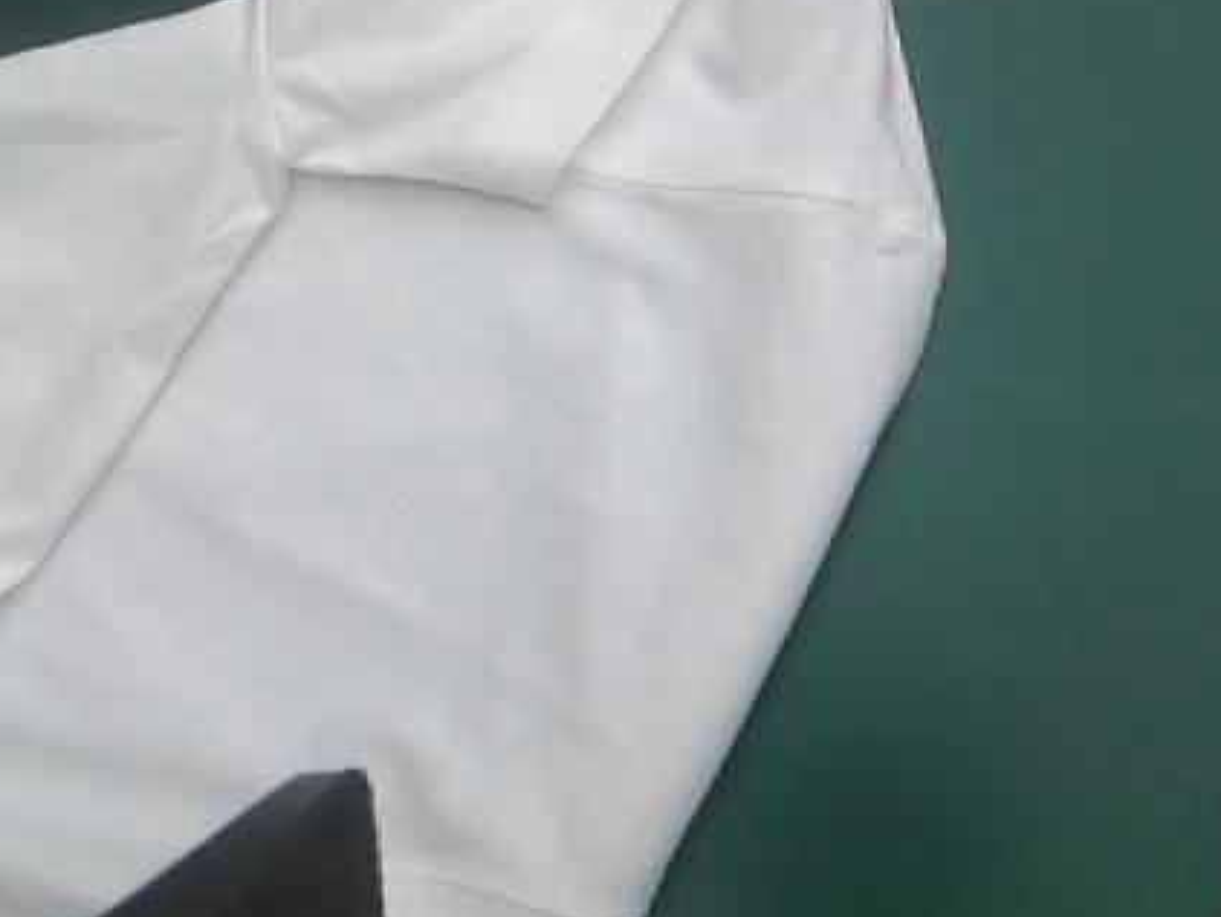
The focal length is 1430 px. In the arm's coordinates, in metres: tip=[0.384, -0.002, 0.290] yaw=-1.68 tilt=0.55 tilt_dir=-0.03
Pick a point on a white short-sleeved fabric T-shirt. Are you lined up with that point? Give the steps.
White short-sleeved fabric T-shirt: at (389, 351)
Where the gripper would land: (822, 805)
Offset right in the image: about -0.107 m
Offset up in the image: about 0.106 m
Image right, in the arm's axes = (cos(yaw), sin(yaw)) = (cos(-1.68), sin(-1.68)) = (-0.109, -0.994)
Image up, in the arm's axes = (-sin(yaw), cos(yaw)) = (0.994, -0.109)
Move = offset right * image right + offset up * image up = -0.107 * (-0.109, -0.994) + 0.106 * (0.994, -0.109) = (0.117, 0.095) m
Target = tip + move = (0.384, -0.002) + (0.117, 0.095) = (0.501, 0.093) m
Length of the move = sqrt(0.117^2 + 0.095^2) = 0.151 m
Lined up (within 0.02 m)? 0.151 >= 0.02, so no
